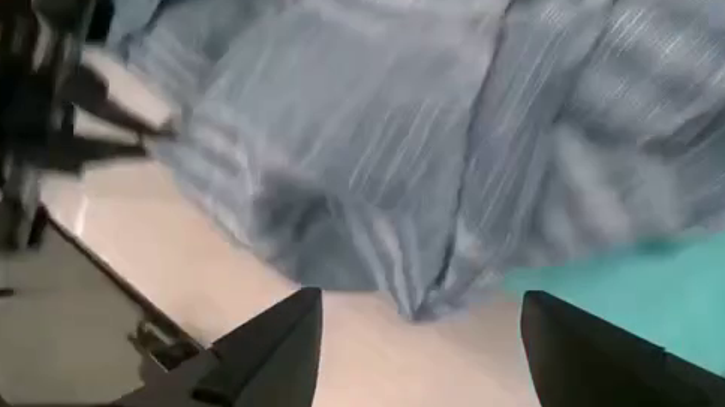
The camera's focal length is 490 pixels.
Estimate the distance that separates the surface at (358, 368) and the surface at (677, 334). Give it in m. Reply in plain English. The distance is about 0.204 m.
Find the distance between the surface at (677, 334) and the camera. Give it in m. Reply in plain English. Roughly 0.254 m.
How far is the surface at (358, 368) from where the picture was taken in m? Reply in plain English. Looks like 0.349 m.
